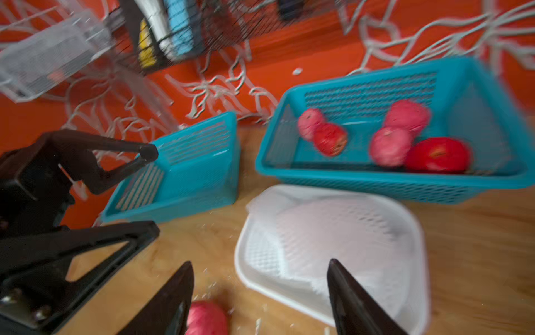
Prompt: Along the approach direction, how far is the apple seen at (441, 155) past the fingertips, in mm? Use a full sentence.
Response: The apple seen at (441, 155) lies ahead of the gripper tips, along the gripper axis, by 189 millimeters.

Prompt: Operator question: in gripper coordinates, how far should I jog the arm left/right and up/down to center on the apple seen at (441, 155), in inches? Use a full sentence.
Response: The in-plane displacement from the gripper axis to the apple seen at (441, 155) amounts to 10.3 inches right and 1.0 inches down.

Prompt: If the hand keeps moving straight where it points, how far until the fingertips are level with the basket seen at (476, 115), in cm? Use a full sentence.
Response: Projected onto the approach axis, the distance from the fingertips to the basket seen at (476, 115) comes to 22.2 centimeters.

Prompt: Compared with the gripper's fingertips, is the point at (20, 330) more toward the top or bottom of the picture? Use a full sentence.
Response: The point at (20, 330) is nearer the bottom of the picture than the gripper's fingertips.

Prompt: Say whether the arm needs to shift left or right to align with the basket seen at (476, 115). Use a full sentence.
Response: From the hand's current position, the basket seen at (476, 115) is to the right.

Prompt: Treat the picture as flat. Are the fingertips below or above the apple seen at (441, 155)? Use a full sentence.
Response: In the picture, the fingertips are below the apple seen at (441, 155).

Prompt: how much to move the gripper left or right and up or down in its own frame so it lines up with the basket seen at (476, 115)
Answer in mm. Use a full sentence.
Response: The alignment correction needed for the basket seen at (476, 115) in gripper coordinates is 322 millimeters right and 22 millimeters up.

